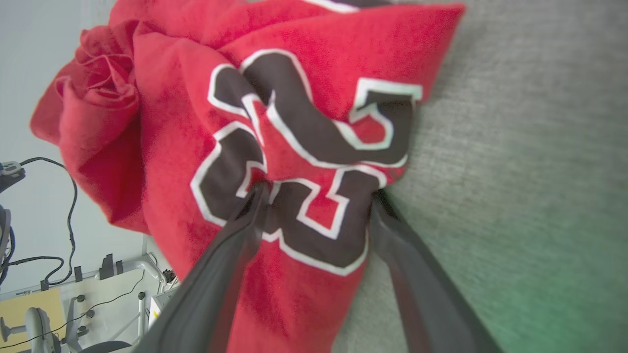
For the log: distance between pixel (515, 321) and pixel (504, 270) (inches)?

0.6 inches

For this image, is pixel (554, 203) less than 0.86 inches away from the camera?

no

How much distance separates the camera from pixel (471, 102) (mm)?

63 millimetres

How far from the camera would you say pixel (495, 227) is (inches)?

2.5 inches

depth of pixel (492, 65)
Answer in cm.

5.8 centimetres

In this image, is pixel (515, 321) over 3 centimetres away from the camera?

yes

